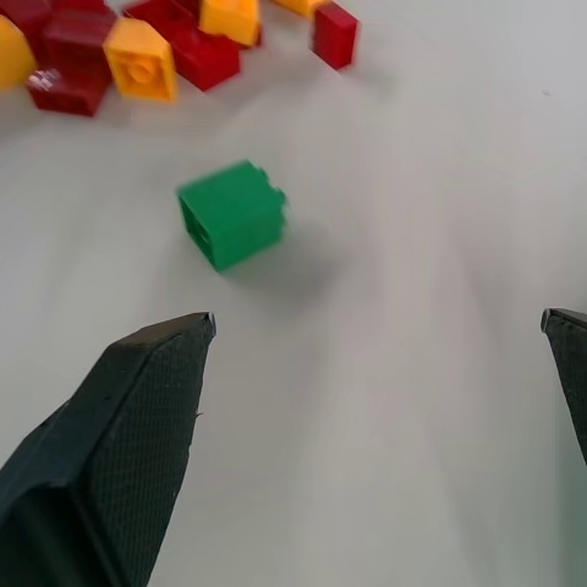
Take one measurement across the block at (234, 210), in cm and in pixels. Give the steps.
True size ≈ 4.0 cm
Edge pixels: (215, 172), (255, 252)
Size in the image = √((255 - 215)² + (252 - 172)²) = 89 px
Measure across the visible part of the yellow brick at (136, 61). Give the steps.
True size ≈ 3.3 cm
Edge pixels: (110, 66), (171, 55)
Size in the image = √((171 - 110)² + (66 - 55)²) = 62 px
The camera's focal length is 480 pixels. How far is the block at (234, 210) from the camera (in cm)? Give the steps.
Distance = focal length · true size / size in the image = 480 · 4.0 / 89 = 21.6 cm
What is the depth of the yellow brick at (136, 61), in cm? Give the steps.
Distance = focal length · true size / size in the image = 480 · 3.3 / 62 = 25.5 cm
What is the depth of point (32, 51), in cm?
25.7
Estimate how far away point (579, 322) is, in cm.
9.1
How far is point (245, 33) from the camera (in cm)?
28.0
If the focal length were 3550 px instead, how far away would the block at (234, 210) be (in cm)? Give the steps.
Distance = focal length · true size / size in the image = 3550 · 4.0 / 89 = 159.6 cm
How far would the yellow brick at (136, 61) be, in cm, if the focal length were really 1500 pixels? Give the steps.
Distance = focal length · true size / size in the image = 1500 · 3.3 / 62 = 79.8 cm
